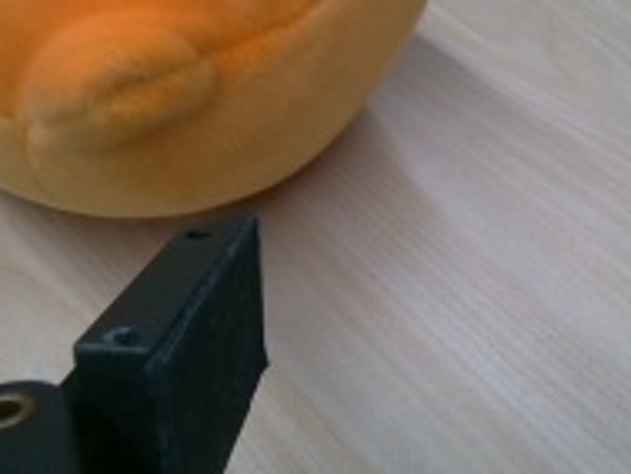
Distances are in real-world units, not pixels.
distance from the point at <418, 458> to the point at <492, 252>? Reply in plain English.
The point at <418, 458> and the point at <492, 252> sit about 2 inches from each other.
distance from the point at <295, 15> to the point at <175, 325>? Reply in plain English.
The point at <295, 15> and the point at <175, 325> sit about 3 inches from each other.
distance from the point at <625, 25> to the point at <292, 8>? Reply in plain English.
The point at <625, 25> and the point at <292, 8> sit about 6 inches from each other.
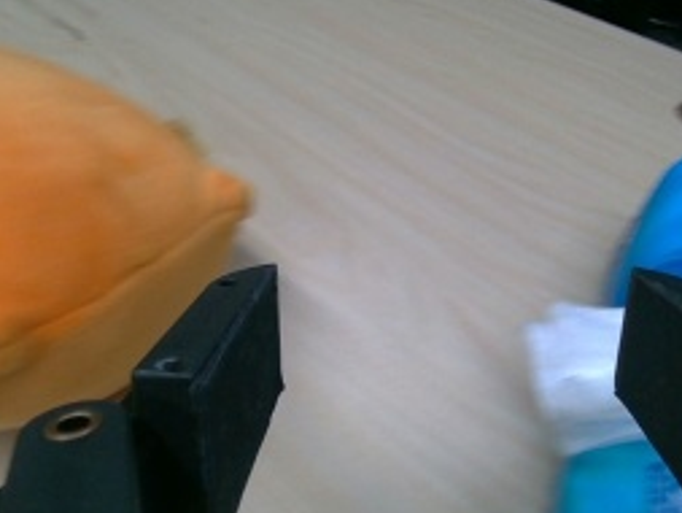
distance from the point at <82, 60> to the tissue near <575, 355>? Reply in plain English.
The point at <82, 60> and the tissue near <575, 355> sit about 14 inches from each other.
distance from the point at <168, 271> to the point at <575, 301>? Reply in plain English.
The point at <168, 271> and the point at <575, 301> sit about 7 inches from each other.
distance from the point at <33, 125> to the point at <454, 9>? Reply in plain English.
The point at <33, 125> and the point at <454, 9> sit about 16 inches from each other.
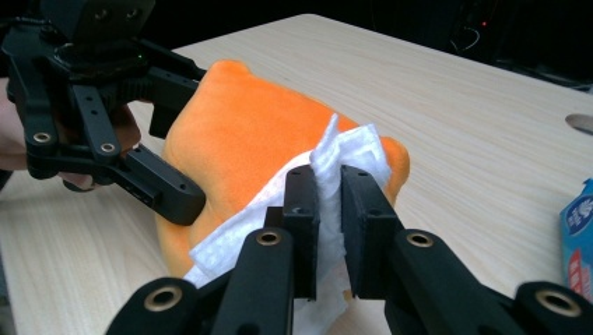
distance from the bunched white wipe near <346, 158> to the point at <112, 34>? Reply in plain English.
The bunched white wipe near <346, 158> and the point at <112, 34> sit about 6 inches from each other.
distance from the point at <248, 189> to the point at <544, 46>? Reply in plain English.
The point at <248, 189> and the point at <544, 46> sit about 86 inches from each other.
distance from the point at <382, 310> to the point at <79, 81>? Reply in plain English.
The point at <382, 310> and the point at <79, 81> sit about 8 inches from each other.
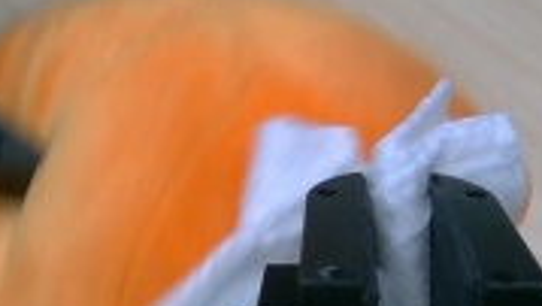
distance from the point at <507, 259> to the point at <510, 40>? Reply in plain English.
The point at <507, 259> and the point at <510, 40> sit about 9 inches from each other.
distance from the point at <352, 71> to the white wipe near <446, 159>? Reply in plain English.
The point at <352, 71> and the white wipe near <446, 159> sit about 1 inch from each other.
